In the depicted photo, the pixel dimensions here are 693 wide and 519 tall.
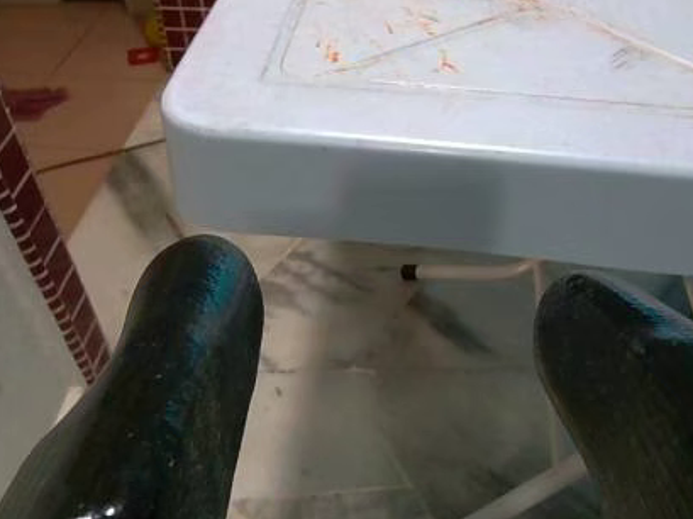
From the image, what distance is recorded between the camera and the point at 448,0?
0.959 feet

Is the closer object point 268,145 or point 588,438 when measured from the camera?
point 588,438

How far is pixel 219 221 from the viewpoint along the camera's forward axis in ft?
0.834

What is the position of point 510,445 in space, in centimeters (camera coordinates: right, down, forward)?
(22.7, 25.5, 93.4)

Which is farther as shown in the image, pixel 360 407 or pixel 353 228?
pixel 360 407

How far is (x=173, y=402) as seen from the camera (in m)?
0.067

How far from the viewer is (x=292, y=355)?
1.049m

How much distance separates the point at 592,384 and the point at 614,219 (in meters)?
0.157

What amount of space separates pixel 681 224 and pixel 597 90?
5.7cm

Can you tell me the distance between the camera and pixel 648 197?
0.224 m

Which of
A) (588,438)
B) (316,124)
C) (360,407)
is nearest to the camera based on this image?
(588,438)

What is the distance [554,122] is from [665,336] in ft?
0.549

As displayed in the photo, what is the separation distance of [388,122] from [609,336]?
6.15 inches

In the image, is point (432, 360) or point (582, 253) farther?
point (432, 360)

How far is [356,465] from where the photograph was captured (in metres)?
0.923

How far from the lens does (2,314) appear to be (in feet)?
2.577

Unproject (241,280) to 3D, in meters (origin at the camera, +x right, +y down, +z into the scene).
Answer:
(-0.015, 0.003, 0.098)

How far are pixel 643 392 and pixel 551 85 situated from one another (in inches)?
7.65

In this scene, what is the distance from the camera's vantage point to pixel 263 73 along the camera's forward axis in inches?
9.92

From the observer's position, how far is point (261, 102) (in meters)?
0.239

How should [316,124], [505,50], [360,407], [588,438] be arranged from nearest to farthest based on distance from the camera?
1. [588,438]
2. [316,124]
3. [505,50]
4. [360,407]

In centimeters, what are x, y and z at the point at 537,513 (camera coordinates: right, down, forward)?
(24.8, 32.8, 87.7)

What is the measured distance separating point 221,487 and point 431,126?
0.172 metres
